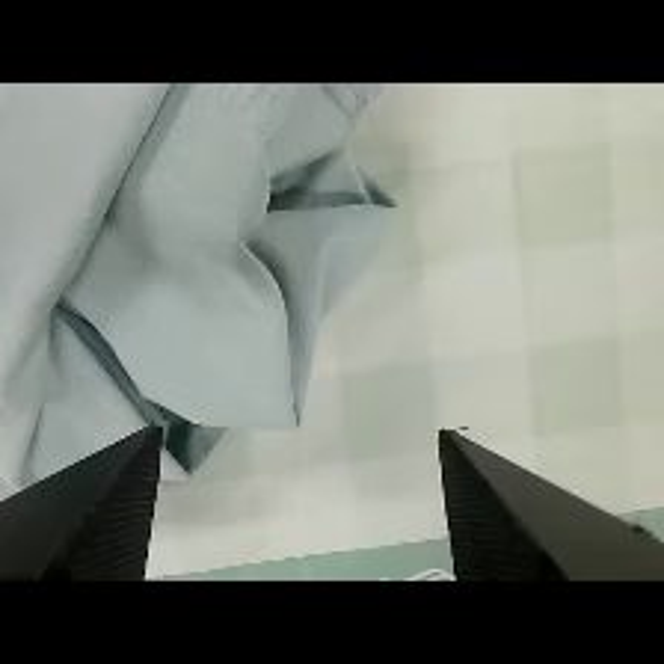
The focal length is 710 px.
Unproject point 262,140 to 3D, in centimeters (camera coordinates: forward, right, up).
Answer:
(26.2, -1.7, 7.4)

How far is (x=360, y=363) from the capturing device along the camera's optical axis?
11.48 inches

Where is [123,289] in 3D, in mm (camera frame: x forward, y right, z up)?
(276, -72, 21)

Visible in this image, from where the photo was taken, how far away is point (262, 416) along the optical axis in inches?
11.04

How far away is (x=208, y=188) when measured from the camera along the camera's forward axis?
26.3 cm

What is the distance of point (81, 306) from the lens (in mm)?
281

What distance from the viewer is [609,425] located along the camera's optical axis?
0.973ft

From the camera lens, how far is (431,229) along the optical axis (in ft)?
0.93

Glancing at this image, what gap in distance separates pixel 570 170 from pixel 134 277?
0.17 metres

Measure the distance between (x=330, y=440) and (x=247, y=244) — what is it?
0.09 m

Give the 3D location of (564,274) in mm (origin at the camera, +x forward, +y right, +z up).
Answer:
(286, 103, 28)

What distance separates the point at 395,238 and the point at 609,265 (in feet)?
0.28

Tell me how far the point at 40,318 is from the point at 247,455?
99 mm

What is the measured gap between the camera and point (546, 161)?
0.28 meters

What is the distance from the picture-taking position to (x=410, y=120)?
276mm

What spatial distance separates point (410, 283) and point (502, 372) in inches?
2.09

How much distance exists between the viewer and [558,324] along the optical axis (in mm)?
289

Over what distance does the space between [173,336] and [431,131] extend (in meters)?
0.13
